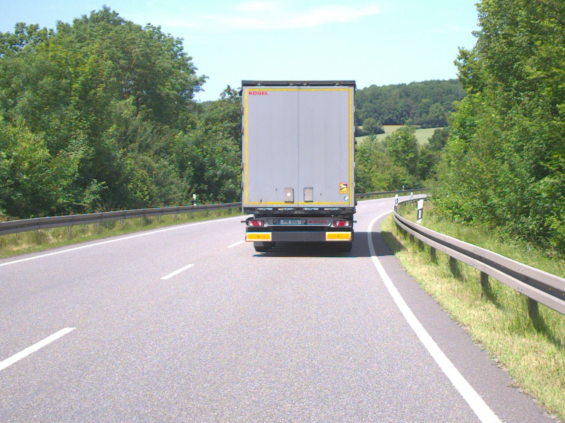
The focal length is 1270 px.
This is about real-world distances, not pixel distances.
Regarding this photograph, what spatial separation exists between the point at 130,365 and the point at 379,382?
231cm

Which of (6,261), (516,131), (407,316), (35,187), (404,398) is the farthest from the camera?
(35,187)

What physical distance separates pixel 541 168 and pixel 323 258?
748 centimetres

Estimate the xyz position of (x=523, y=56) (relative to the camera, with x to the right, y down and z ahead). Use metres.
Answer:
(6.66, -4.26, 34.96)

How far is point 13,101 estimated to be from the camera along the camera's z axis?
166 feet

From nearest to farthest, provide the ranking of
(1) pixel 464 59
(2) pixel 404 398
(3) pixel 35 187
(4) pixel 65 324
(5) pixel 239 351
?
(2) pixel 404 398, (5) pixel 239 351, (4) pixel 65 324, (3) pixel 35 187, (1) pixel 464 59

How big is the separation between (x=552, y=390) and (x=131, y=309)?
7.85 metres

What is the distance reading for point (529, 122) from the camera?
105 ft

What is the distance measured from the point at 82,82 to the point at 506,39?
85.0ft

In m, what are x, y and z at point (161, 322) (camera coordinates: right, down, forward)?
(-1.38, 1.26, 14.46)

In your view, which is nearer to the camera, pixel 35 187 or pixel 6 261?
pixel 6 261

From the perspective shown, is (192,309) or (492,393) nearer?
(492,393)

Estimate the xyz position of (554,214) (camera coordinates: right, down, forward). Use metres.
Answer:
(6.62, 0.08, 30.83)

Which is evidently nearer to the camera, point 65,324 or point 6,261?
point 65,324

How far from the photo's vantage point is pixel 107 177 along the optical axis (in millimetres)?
58209

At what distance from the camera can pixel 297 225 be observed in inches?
1089

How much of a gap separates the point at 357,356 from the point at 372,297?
6.39 meters

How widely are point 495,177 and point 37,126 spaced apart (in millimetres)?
19674

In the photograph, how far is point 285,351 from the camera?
475 inches

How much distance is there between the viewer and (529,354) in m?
11.4

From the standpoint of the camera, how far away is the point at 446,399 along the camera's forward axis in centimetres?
920

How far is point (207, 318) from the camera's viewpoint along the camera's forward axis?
15045 mm

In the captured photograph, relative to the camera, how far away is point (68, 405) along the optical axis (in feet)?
29.5
